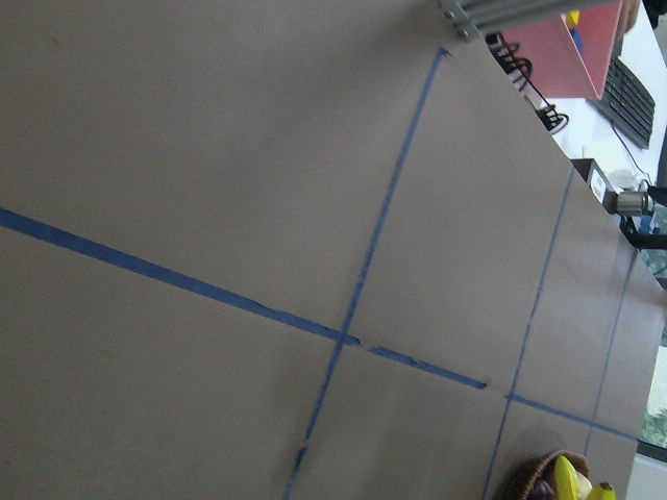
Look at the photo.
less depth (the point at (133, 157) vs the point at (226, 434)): The point at (133, 157).
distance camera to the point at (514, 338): 28.6 inches.
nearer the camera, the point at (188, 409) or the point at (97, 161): The point at (97, 161).
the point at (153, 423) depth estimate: 13.9 inches.
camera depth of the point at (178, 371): 14.3 inches.
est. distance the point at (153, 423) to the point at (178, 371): 1.6 inches.
